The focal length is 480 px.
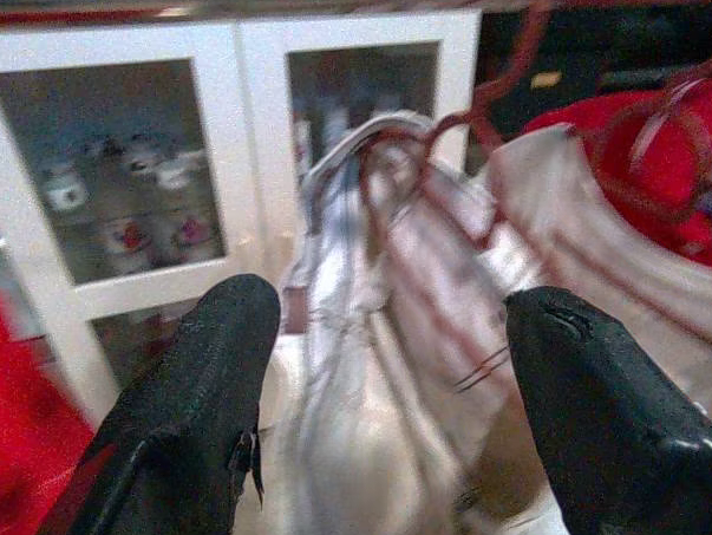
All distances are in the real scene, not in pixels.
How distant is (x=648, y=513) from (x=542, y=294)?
3.8cm

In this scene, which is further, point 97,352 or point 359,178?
point 97,352

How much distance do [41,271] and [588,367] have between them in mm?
798

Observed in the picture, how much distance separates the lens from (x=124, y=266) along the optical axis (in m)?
0.812

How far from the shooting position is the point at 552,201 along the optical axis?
0.352 metres

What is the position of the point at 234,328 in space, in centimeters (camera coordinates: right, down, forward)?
(-1.9, 1.0, 7.7)

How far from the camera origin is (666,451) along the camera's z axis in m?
0.059

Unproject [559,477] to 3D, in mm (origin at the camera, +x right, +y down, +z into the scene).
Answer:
(33, 34, 79)

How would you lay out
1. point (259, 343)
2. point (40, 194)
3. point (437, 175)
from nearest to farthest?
point (259, 343) → point (437, 175) → point (40, 194)

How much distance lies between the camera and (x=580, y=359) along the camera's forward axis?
0.236 ft

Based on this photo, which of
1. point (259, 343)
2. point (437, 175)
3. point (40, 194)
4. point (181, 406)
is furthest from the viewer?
point (40, 194)

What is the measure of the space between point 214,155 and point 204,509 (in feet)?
2.256

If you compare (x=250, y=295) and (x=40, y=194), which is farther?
(x=40, y=194)

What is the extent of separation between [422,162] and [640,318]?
171mm

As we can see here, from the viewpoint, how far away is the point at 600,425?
69 millimetres

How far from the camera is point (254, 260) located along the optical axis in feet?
2.653

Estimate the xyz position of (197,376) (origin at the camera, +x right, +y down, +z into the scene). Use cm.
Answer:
(-2.2, 1.5, 6.7)

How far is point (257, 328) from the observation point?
88 millimetres

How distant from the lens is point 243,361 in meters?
0.078

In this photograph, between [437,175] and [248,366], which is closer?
[248,366]

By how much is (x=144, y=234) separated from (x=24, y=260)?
0.606ft

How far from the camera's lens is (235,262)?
2.652 feet

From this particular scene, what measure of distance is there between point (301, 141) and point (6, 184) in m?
0.423
